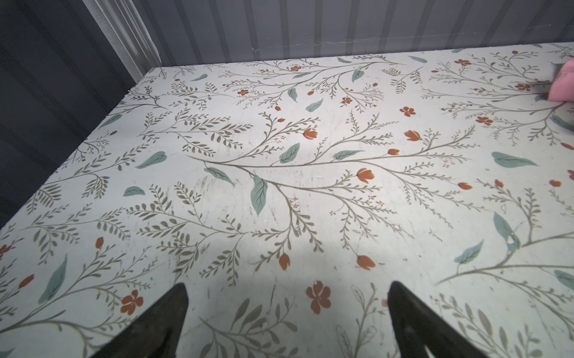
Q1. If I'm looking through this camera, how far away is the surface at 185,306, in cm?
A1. 9.4 centimeters

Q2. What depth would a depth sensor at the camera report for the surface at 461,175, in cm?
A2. 17.7 centimeters

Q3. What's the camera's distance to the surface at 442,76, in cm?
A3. 26.8 centimeters

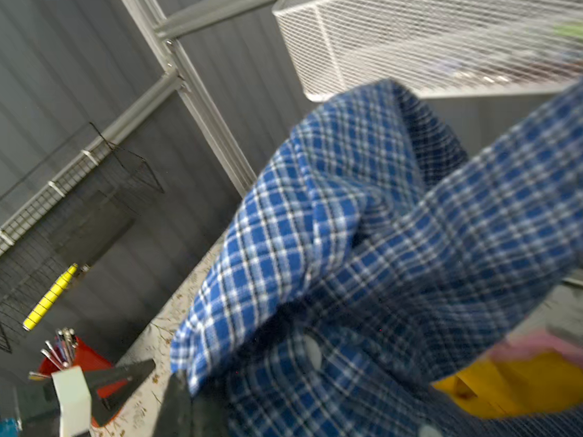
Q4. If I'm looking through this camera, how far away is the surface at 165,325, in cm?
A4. 77.5 centimeters

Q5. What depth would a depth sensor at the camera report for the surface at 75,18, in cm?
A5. 57.2 centimeters

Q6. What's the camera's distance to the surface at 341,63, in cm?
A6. 37.9 centimeters

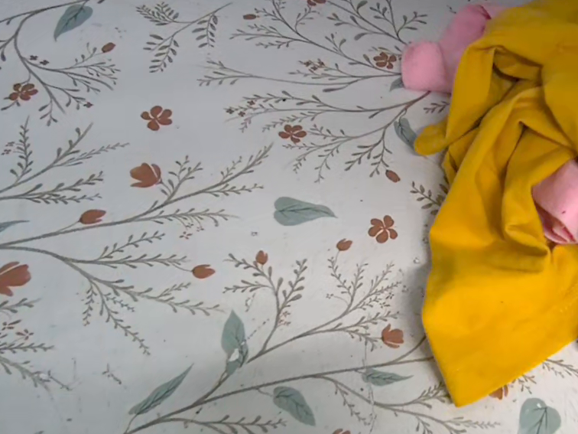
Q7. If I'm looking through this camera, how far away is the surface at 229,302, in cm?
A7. 26.3 centimeters

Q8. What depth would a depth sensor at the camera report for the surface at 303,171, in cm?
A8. 30.7 centimeters

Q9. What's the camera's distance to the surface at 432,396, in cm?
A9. 22.7 centimeters

